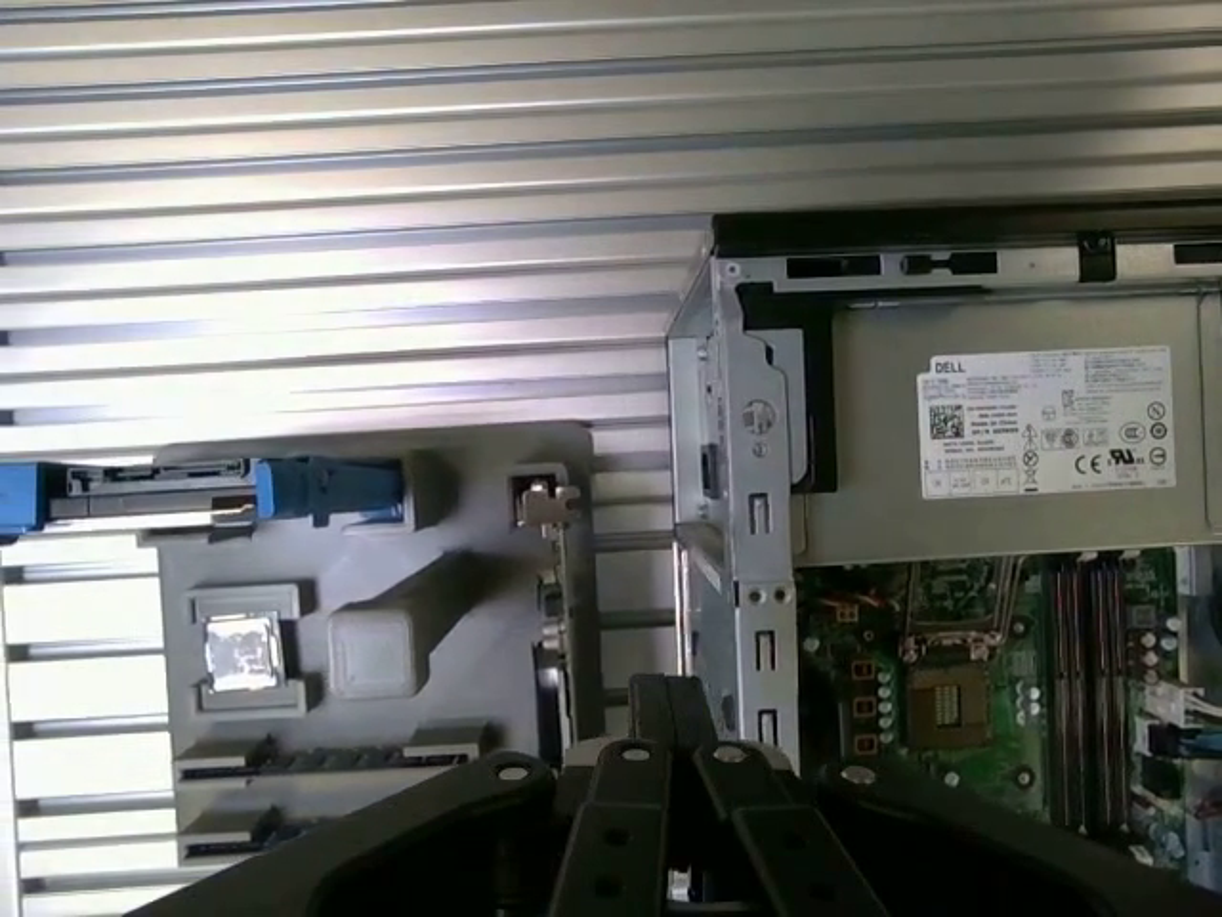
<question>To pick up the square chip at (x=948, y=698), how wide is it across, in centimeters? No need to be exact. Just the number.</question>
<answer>4</answer>
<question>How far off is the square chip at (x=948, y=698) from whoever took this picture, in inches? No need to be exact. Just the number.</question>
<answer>15</answer>
